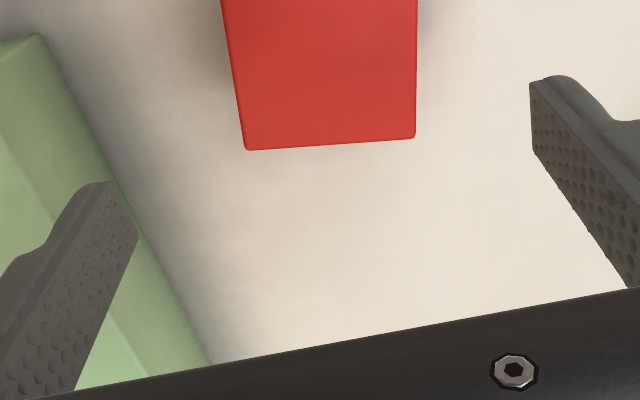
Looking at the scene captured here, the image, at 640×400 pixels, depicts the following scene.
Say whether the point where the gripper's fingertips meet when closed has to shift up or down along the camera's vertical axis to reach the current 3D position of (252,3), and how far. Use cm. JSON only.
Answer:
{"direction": "up", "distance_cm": 5.0}

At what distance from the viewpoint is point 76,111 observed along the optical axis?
249 millimetres

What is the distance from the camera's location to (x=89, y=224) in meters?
0.138

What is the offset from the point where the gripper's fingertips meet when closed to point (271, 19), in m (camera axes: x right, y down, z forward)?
(-0.015, -0.046, 0.022)

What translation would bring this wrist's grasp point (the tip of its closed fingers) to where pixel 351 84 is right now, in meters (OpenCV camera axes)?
(0.010, -0.028, 0.033)

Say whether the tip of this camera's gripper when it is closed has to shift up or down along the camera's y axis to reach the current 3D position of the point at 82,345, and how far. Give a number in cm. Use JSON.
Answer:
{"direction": "down", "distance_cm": 4.1}

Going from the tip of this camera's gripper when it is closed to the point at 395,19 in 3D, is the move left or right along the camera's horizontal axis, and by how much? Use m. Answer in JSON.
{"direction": "right", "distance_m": 0.023}

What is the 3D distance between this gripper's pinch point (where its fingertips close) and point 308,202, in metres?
0.129

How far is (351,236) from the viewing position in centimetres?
29.3

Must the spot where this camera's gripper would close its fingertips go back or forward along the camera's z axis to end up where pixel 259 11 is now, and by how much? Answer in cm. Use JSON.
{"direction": "forward", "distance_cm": 2.1}

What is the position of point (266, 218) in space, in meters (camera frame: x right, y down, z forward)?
(-0.027, 0.009, 0.286)

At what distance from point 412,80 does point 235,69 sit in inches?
2.26

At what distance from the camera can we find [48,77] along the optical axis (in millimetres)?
233

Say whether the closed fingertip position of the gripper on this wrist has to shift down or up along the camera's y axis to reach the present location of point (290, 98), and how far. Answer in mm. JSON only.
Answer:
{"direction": "up", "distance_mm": 24}

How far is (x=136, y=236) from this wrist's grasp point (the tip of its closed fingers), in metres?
0.056

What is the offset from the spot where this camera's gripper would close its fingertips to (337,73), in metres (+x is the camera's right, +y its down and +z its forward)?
(0.006, -0.031, 0.031)

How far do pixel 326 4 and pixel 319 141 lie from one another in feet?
0.151

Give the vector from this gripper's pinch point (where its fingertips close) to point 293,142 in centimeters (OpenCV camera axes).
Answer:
(-0.9, -1.0, 4.4)

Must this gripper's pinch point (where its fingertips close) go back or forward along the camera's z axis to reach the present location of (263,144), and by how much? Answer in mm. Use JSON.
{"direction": "forward", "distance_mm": 45}

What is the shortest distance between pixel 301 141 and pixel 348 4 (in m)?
0.048
